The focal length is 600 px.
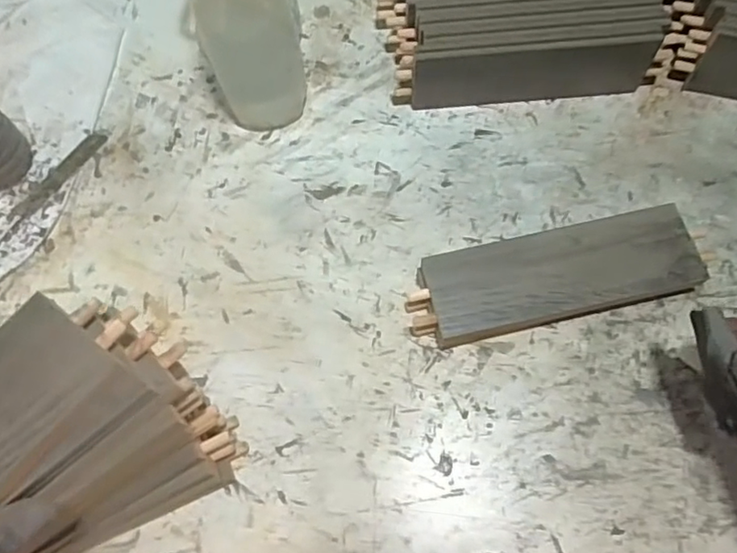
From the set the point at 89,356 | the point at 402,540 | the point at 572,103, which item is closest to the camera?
the point at 89,356

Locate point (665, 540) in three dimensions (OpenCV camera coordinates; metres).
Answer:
(0.201, 0.179, 0.404)

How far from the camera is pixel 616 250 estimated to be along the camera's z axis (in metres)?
0.456

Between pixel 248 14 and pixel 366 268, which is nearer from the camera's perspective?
pixel 248 14

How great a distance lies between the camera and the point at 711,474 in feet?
1.377

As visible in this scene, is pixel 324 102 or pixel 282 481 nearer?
pixel 282 481

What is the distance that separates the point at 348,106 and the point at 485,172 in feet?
0.467

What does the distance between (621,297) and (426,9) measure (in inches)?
11.33

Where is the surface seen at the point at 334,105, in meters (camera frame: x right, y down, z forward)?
(-0.032, -0.161, 0.558)

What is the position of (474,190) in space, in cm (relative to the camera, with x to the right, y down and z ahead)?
(9.2, -7.4, 51.6)

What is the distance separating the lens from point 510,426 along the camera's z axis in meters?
0.438

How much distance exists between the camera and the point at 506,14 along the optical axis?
50.5cm

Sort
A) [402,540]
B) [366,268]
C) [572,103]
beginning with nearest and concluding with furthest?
[402,540] → [366,268] → [572,103]

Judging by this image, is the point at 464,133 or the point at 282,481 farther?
the point at 464,133

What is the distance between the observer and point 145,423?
1.098ft

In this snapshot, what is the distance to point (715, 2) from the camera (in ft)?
1.682

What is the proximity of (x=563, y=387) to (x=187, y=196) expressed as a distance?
1.153 feet

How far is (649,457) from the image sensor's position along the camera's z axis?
0.424 metres

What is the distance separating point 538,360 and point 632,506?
0.384 ft

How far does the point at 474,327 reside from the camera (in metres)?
0.441

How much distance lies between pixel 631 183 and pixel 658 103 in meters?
0.094

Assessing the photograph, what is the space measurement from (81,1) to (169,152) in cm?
20.8

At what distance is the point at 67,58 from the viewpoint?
568 mm
